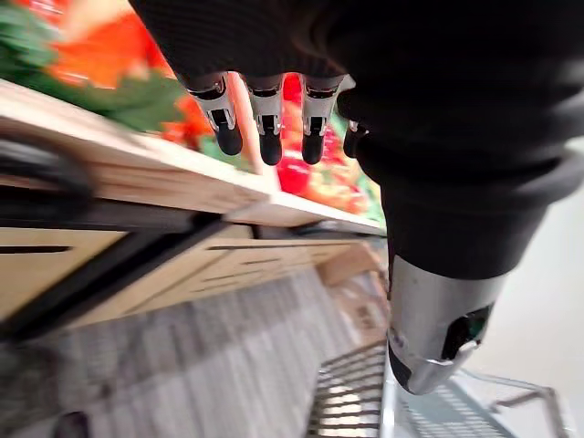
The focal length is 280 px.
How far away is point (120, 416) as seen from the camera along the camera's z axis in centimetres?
69.8

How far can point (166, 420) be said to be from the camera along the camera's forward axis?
2.525 ft

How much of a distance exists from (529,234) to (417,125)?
0.042 m

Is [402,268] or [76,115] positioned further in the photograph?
[76,115]

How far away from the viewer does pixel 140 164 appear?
178 mm

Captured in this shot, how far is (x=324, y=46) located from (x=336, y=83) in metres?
0.065

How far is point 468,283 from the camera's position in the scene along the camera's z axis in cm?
7.6

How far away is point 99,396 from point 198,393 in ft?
0.900

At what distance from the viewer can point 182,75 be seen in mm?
87

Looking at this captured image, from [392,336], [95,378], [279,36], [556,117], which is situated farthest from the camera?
[95,378]

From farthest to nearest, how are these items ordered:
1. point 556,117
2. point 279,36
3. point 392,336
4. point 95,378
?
point 95,378, point 392,336, point 279,36, point 556,117

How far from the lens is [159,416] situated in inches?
29.90

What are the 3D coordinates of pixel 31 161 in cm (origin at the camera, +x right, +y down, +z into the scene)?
(-13.4, -3.3, 13.7)

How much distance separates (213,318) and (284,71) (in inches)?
41.00

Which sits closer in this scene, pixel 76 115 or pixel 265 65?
pixel 265 65

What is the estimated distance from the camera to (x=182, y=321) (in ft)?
3.004

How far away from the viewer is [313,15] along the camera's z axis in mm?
57

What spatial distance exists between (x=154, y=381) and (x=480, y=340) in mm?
932

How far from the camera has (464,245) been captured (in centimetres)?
6.9

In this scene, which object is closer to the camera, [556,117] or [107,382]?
[556,117]

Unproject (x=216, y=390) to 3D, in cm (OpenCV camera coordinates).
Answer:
(-27.3, 53.7, 91.1)

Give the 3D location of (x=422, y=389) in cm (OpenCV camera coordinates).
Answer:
(5.1, 6.7, 11.4)

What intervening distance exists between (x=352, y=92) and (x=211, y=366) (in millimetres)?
1046
